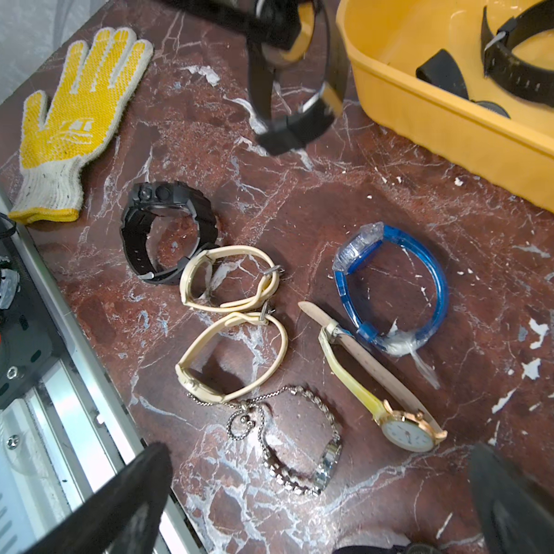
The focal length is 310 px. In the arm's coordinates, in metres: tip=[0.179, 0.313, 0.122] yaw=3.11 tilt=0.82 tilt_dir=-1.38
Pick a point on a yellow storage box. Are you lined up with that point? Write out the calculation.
Yellow storage box: at (508, 158)
Going straight down, the gripper lands at: (360, 424)
Gap right in the picture ≈ 0.097 m
Gap up in the picture ≈ 0.141 m
Picture right, in the arm's axes = (cos(yaw), sin(yaw)) = (cos(3.11), sin(3.11)) = (-1.000, 0.032)
Picture up, in the arm's axes = (-sin(yaw), cos(yaw)) = (-0.032, -1.000)
Move = gap right × picture right + gap up × picture up = 0.097 × (-1.000, 0.032) + 0.141 × (-0.032, -1.000) = (-0.102, -0.138) m
Goal = tip + move = (0.179, 0.313) + (-0.102, -0.138) = (0.077, 0.175) m
Distance to move = √((-0.102)² + (-0.138)²) = 0.172 m
Lined up (within 0.02 m)? 0.172 ≥ 0.02, so no
